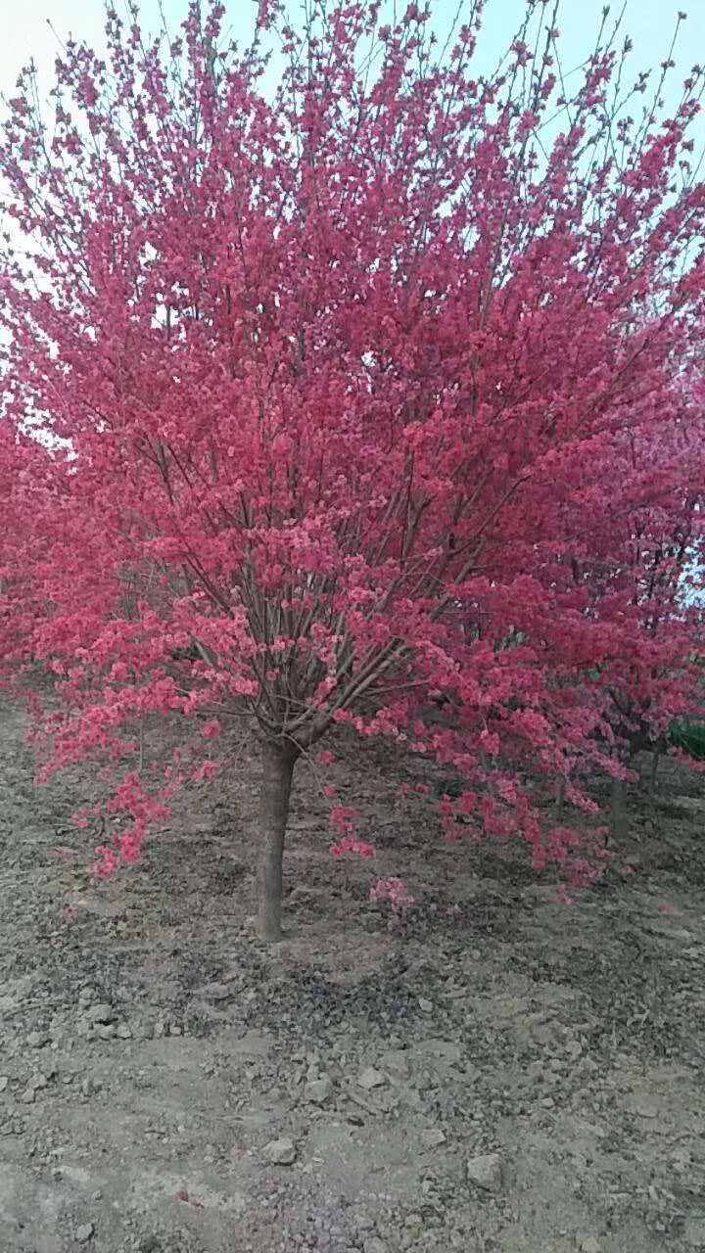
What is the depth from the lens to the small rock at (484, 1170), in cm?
275.8
